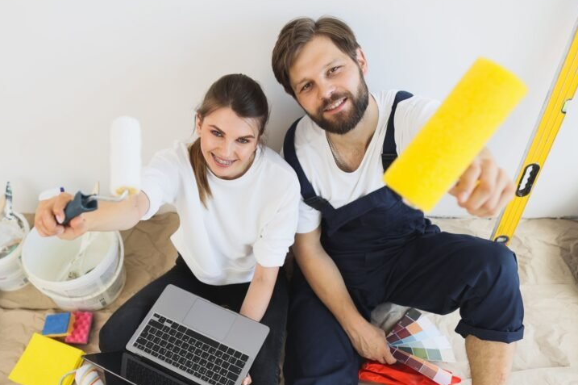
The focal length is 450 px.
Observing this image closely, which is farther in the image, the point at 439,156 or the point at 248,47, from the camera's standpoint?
the point at 248,47

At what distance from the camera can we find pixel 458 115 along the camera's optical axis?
0.86m

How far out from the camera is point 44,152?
1.59 metres

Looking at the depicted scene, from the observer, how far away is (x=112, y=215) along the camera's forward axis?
1.11 meters

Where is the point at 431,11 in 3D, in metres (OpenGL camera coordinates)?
(0.41, 0.52, -1.34)

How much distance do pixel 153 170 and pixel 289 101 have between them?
55cm

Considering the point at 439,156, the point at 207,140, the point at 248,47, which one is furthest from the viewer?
the point at 248,47

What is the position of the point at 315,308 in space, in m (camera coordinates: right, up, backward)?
(0.09, -0.38, -1.47)

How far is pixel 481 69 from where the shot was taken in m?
0.88

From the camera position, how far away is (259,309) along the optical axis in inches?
52.9

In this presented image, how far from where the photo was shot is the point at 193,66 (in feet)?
4.53

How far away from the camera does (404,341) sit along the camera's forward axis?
1.54m

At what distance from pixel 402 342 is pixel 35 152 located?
148cm

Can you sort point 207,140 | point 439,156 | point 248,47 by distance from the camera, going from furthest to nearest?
point 248,47 > point 207,140 > point 439,156

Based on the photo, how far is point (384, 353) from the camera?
145cm

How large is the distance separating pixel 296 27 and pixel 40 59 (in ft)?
2.56

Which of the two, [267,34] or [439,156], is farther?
[267,34]

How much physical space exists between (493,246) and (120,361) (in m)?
1.13

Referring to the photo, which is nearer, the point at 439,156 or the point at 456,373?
the point at 439,156

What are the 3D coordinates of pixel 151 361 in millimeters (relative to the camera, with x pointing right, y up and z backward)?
(-396, -489, -1246)

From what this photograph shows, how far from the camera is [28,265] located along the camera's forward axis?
153 cm

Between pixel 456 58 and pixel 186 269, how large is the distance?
1.10 m

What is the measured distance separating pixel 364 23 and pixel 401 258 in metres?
0.74
